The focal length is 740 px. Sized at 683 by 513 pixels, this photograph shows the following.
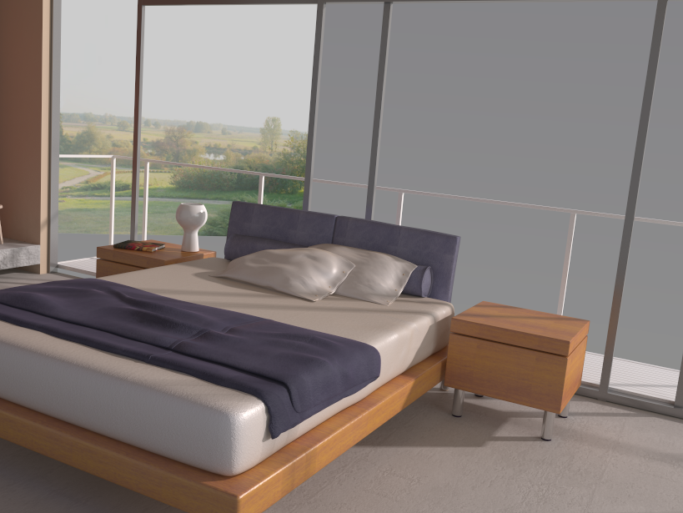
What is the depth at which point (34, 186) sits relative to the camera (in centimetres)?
660

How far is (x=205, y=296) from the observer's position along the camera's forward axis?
157 inches

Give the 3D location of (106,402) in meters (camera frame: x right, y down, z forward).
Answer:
(-0.86, 0.54, 2.70)

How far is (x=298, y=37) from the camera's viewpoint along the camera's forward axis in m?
24.4

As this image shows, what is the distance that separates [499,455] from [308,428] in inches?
47.1

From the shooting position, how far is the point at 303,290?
4174mm

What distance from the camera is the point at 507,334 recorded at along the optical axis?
12.7ft

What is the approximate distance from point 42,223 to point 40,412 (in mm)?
4109

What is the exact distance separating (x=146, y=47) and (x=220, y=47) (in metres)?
2.32

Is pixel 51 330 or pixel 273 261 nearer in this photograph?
pixel 51 330

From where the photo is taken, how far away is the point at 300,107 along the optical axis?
81.7 feet

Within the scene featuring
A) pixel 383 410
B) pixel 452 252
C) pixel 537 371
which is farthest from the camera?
pixel 452 252

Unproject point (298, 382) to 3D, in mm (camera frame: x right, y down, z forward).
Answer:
(-160, 473, 2771)

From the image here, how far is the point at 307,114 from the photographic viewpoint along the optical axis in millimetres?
25035

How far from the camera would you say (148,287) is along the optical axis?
4.09 metres

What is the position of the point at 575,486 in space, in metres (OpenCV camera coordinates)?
(1.07, 1.05, 3.39)

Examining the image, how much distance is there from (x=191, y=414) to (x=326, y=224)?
2.49 m

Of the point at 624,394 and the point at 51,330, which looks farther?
the point at 624,394

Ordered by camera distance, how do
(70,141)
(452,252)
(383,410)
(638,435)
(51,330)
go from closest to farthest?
(51,330) < (383,410) < (638,435) < (452,252) < (70,141)

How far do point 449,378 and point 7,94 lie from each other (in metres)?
4.93

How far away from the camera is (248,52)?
23.9 meters

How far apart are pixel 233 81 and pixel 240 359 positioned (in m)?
22.1

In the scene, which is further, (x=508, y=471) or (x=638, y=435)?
(x=638, y=435)
